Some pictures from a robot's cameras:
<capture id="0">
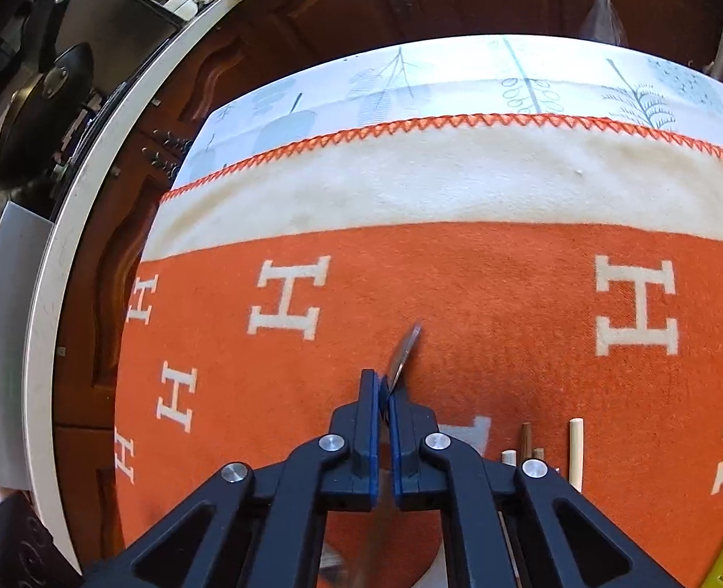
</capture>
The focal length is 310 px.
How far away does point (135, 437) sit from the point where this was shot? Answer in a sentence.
The distance between the lens and point (135, 437) is 236 millimetres.
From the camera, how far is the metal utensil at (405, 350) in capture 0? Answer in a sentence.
Measured from the camera, the metal utensil at (405, 350) in capture 0 is 150 millimetres away.
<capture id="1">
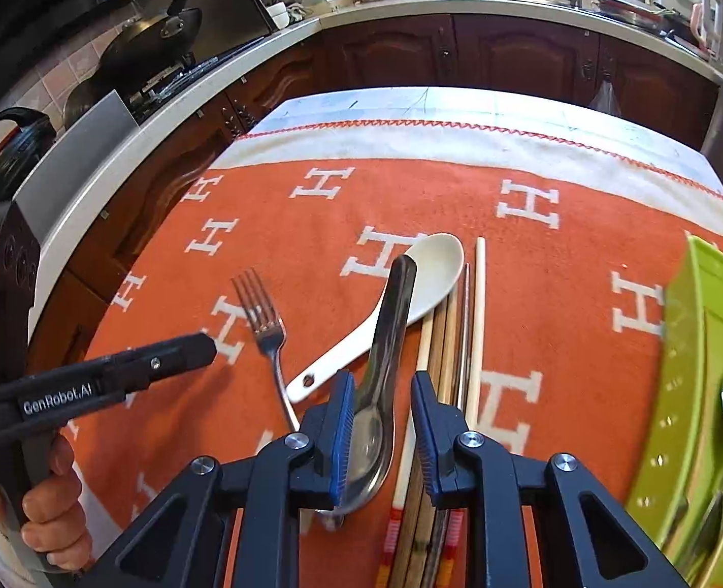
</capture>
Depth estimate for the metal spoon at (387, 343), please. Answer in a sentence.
The distance from the camera to the metal spoon at (387, 343) is 150 millimetres.
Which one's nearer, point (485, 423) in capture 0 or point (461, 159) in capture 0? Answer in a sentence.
Depth-wise, of point (485, 423) in capture 0 and point (461, 159) in capture 0, the nearer is point (485, 423) in capture 0.
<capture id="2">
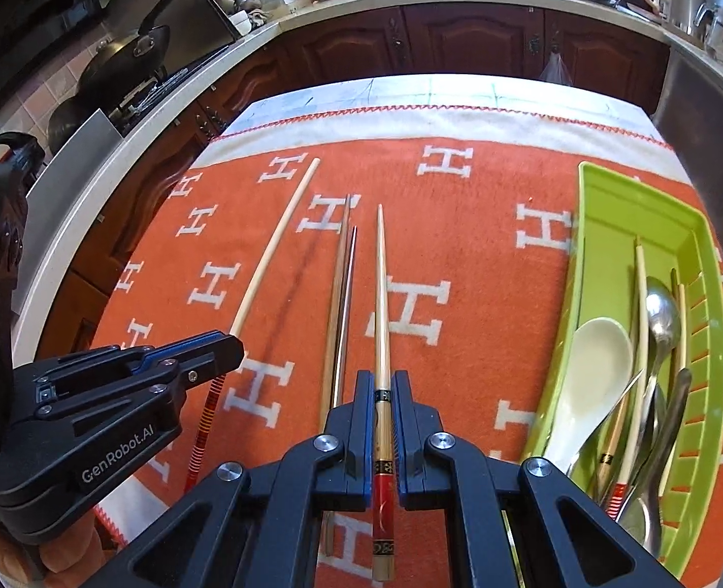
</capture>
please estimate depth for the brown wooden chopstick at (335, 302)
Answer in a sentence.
The range from the camera to the brown wooden chopstick at (335, 302) is 252 millimetres.
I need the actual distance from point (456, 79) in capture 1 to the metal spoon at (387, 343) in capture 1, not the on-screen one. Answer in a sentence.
The real-world distance between point (456, 79) in capture 1 and the metal spoon at (387, 343) in capture 1 is approximately 1048 millimetres.
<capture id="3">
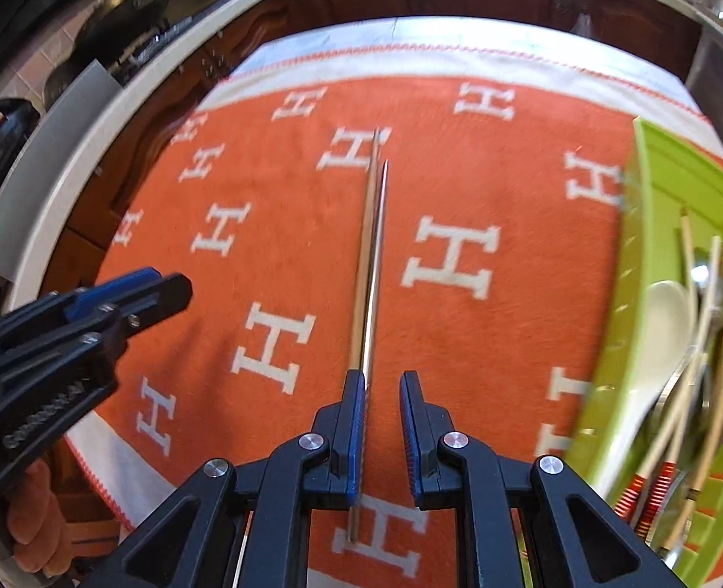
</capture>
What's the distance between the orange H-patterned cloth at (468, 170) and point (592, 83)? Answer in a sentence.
Between the orange H-patterned cloth at (468, 170) and point (592, 83), the distance is 246 millimetres.
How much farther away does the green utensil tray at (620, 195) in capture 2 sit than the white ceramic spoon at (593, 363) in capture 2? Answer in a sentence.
The range offset of the green utensil tray at (620, 195) in capture 2 beyond the white ceramic spoon at (593, 363) in capture 2 is 40 millimetres.
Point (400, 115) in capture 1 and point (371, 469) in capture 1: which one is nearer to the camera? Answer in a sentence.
Between point (400, 115) in capture 1 and point (371, 469) in capture 1, the lens is nearest to point (371, 469) in capture 1.
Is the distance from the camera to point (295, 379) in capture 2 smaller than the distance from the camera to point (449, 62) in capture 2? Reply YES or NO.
YES.
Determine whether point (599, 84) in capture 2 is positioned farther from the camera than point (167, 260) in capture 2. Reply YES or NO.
YES.
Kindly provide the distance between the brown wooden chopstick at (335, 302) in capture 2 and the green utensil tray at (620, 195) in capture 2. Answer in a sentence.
The brown wooden chopstick at (335, 302) in capture 2 and the green utensil tray at (620, 195) in capture 2 are 268 millimetres apart.
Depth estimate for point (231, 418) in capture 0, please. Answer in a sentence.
Point (231, 418) in capture 0 is at a depth of 189 millimetres.
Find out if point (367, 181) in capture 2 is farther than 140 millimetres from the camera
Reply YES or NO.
YES.
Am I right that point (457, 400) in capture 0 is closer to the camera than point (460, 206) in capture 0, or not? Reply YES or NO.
YES.
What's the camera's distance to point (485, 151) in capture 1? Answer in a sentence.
The estimated depth of point (485, 151) in capture 1 from the camera is 291 millimetres.
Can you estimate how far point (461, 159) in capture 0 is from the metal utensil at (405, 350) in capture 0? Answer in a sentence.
As the crow flies, the metal utensil at (405, 350) in capture 0 to point (461, 159) in capture 0 is 125 millimetres.
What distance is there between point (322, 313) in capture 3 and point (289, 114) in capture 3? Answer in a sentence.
The vector from point (322, 313) in capture 3 to point (289, 114) in capture 3 has a length of 255 millimetres.
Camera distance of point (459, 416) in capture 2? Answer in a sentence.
Measured from the camera, point (459, 416) in capture 2 is 185 millimetres away.
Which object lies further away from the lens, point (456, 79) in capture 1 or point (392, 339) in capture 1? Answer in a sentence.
Of the two, point (456, 79) in capture 1 and point (392, 339) in capture 1, the farther is point (456, 79) in capture 1.
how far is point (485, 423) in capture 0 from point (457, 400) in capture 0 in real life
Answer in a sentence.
Going straight from point (457, 400) in capture 0 to point (485, 423) in capture 0 covers 18 millimetres.
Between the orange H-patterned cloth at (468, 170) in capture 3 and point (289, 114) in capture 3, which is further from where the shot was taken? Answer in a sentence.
Of point (289, 114) in capture 3 and the orange H-patterned cloth at (468, 170) in capture 3, the one sitting further away is point (289, 114) in capture 3.
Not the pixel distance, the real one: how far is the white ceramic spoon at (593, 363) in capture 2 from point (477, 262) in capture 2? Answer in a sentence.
From the white ceramic spoon at (593, 363) in capture 2 to point (477, 262) in capture 2 it is 123 millimetres.
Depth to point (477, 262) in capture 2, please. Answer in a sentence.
Point (477, 262) in capture 2 lies at roughly 238 millimetres from the camera.
